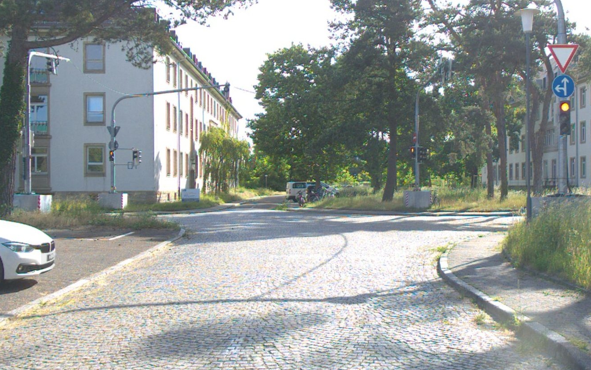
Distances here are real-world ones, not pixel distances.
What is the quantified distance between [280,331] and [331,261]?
6.95 m

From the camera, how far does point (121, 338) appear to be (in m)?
7.48

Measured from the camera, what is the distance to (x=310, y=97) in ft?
189

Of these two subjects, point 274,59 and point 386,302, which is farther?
point 274,59

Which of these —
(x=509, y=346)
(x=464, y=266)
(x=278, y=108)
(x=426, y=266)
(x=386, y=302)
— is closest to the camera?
(x=509, y=346)

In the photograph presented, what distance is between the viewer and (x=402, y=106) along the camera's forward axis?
48.4 m

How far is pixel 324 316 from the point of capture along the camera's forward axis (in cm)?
858

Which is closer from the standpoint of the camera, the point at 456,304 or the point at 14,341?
the point at 14,341

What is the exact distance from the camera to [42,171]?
5773cm

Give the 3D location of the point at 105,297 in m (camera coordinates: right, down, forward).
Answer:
(-2.71, 1.53, 10.45)

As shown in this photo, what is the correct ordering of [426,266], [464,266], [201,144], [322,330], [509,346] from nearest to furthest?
[509,346] → [322,330] → [464,266] → [426,266] → [201,144]

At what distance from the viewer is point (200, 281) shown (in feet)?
39.2

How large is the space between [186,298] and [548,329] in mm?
4943

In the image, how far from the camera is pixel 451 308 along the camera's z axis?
930 centimetres

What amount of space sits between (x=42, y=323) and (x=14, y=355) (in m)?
1.76

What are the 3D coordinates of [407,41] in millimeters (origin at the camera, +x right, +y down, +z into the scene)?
(6984, -8540, 44690)

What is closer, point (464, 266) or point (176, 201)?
point (464, 266)

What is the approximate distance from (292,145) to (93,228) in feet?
121

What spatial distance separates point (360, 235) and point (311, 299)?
12.4m

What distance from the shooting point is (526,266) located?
12289 mm

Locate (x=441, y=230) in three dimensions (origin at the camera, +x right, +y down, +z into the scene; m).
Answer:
(5.02, 1.48, 24.64)

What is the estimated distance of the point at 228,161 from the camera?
7119 centimetres

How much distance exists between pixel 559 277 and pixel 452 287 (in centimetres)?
161
